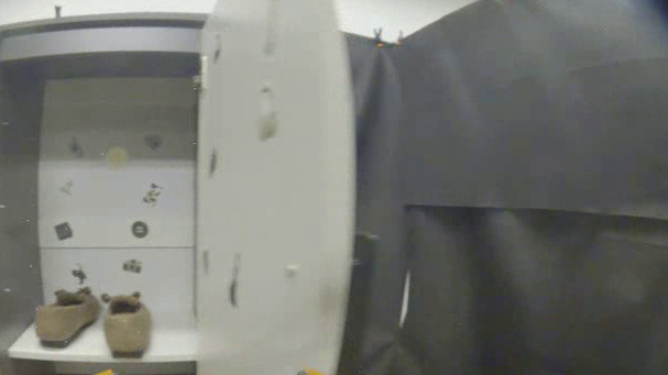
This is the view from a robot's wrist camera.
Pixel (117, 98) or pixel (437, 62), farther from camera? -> pixel (437, 62)
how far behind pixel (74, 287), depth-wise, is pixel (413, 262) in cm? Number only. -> 65.7
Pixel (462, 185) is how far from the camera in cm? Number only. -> 107.3
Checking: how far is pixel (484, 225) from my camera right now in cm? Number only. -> 99.3
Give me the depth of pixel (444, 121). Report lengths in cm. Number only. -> 113.7
